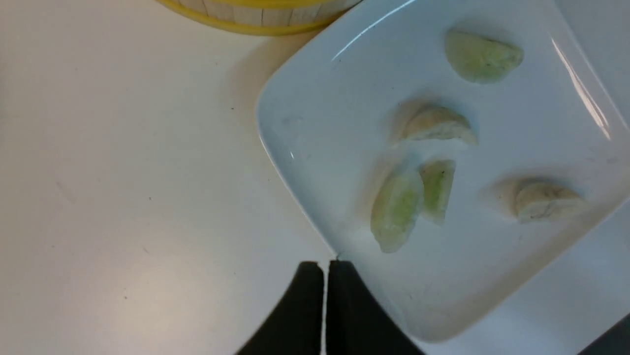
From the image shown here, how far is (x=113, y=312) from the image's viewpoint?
304 mm

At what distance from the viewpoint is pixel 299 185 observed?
315 mm

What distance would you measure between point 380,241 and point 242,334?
0.119 metres

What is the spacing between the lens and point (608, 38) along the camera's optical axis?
358 millimetres

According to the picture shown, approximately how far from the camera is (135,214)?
0.996 ft

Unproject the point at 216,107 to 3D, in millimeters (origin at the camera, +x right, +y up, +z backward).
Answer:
(-70, 53, -310)

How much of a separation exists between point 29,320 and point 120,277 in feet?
0.210

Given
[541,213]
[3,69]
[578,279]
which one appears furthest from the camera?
[578,279]

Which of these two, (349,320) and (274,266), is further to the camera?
(274,266)

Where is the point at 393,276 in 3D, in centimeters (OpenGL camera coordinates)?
(5.6, -6.9, -33.0)

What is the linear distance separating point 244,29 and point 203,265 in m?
0.165

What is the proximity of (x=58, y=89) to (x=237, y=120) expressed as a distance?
117 millimetres

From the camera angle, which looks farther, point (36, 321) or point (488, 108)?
point (488, 108)

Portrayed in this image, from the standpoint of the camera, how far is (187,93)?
0.306 m

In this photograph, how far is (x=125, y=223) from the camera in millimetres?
303

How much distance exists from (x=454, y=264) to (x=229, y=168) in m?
0.182

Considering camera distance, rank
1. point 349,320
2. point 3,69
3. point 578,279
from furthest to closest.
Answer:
1. point 578,279
2. point 3,69
3. point 349,320

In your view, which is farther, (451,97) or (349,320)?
(451,97)

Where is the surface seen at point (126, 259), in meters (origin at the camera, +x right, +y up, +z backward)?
(-0.130, -0.052, -0.304)

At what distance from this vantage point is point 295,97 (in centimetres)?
31.2

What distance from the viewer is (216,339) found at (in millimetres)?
315

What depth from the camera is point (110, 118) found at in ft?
0.981

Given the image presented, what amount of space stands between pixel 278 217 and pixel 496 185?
169 millimetres
